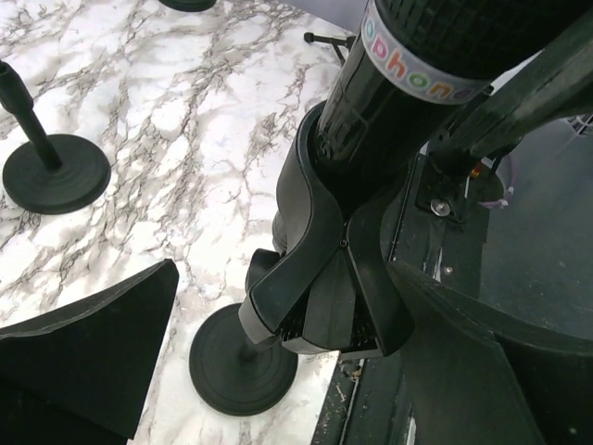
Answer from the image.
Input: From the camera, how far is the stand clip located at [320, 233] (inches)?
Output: Close to 5.0 in.
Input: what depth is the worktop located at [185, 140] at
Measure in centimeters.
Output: 49.7 cm.
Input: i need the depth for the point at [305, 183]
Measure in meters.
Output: About 0.134 m from the camera.
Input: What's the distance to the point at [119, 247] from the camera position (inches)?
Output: The point at [119, 247] sits about 15.9 in away.
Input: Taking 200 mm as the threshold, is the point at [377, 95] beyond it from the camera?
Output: Nope
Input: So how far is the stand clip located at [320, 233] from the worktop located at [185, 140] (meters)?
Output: Roughly 0.423 m in a straight line.
